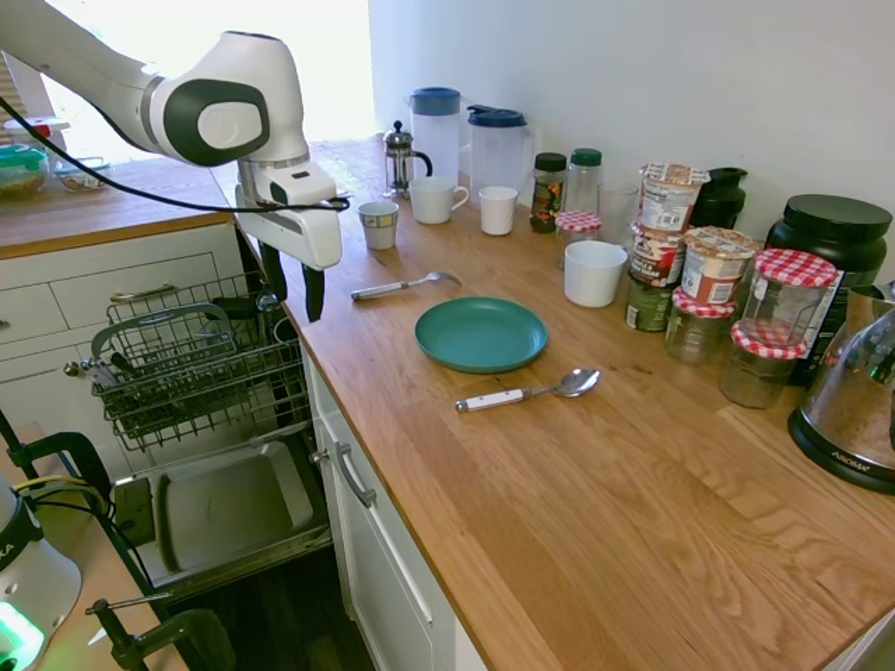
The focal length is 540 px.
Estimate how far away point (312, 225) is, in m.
0.64
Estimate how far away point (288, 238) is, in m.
0.69
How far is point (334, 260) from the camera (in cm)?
67.1
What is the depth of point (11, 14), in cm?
45.4
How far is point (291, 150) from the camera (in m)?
0.64
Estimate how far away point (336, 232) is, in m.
0.66
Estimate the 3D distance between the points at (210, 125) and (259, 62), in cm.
9.5
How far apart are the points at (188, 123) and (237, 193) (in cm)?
21.0
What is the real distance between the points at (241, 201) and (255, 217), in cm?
3.6
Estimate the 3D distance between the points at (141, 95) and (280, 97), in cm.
13.7
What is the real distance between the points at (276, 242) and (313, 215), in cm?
10.4
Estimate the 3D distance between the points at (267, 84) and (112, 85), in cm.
16.1
